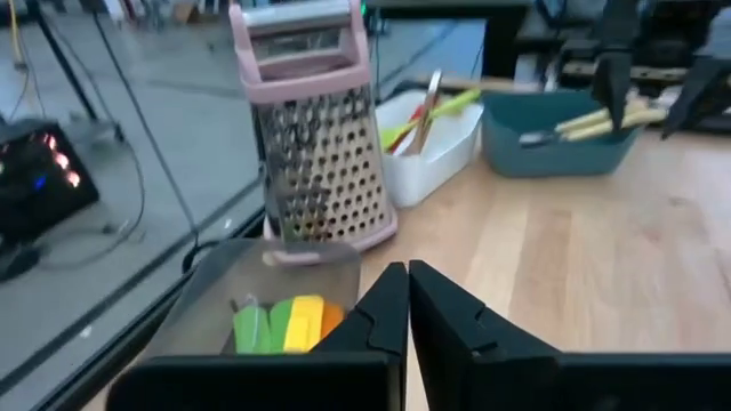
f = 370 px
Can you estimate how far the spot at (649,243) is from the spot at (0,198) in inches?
95.9 inches.
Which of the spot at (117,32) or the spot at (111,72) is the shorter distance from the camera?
The spot at (111,72).
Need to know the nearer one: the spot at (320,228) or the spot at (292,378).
The spot at (292,378).
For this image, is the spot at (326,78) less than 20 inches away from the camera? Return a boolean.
True
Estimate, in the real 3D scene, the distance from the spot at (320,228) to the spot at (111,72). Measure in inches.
197.3 inches.
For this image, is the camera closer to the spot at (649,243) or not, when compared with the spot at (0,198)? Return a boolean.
True
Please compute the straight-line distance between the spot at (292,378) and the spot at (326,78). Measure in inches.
11.9 inches.
